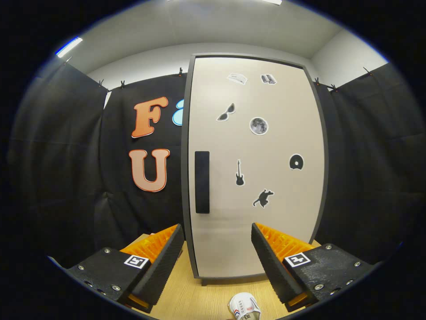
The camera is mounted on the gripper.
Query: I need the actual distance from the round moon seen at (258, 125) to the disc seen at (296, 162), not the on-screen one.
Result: 133 millimeters
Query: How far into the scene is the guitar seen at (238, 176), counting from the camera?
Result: 312 millimeters
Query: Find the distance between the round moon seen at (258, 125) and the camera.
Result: 314 millimeters
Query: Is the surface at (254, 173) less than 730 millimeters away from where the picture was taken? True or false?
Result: true
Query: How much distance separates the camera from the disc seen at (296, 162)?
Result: 305 millimeters
